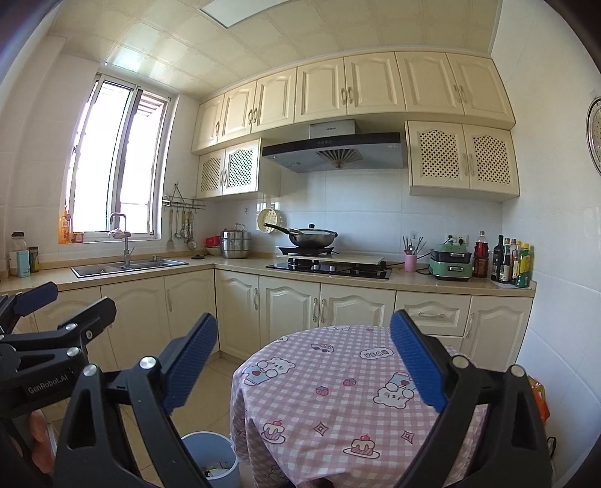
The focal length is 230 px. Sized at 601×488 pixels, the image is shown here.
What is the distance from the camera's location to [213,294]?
5.194 feet

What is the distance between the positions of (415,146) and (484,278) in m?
0.92

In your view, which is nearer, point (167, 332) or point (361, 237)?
point (167, 332)

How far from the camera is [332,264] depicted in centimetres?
136.0

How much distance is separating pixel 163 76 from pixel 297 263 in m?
1.99

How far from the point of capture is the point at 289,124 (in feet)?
4.70

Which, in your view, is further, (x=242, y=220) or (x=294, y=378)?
(x=242, y=220)

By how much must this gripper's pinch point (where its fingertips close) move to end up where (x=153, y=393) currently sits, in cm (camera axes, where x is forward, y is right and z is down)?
(-7.4, -5.2, 1.2)

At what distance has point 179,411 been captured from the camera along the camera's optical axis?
94.9cm

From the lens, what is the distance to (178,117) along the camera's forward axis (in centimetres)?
167.1

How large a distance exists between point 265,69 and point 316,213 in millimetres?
1317

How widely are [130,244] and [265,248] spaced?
117.9 cm

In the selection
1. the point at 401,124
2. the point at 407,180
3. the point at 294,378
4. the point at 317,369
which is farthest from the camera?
the point at 407,180

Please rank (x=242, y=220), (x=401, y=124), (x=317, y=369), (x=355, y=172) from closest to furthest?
(x=317, y=369) → (x=401, y=124) → (x=355, y=172) → (x=242, y=220)

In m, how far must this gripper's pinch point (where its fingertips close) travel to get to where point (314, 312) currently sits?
1.19

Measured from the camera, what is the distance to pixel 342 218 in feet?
5.76

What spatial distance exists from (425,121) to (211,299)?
189.6cm

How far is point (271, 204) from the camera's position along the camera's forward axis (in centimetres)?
202.6

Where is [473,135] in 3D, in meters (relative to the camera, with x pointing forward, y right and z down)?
(1.017, 1.069, -0.726)

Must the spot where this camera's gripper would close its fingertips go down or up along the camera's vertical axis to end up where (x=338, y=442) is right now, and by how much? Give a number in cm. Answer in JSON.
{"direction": "down", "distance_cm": 25.5}

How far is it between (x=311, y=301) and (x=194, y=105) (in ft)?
7.03

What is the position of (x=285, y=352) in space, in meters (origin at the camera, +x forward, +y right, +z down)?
(0.567, -0.046, 0.266)

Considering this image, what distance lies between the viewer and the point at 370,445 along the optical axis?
246 mm

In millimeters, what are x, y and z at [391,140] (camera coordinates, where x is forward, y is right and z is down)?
(1089, 483, -603)

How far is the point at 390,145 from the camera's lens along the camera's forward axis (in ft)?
3.70

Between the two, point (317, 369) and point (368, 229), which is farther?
point (368, 229)

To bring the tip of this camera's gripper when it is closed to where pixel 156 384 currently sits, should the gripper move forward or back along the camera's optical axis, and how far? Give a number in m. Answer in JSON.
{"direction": "back", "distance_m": 0.065}
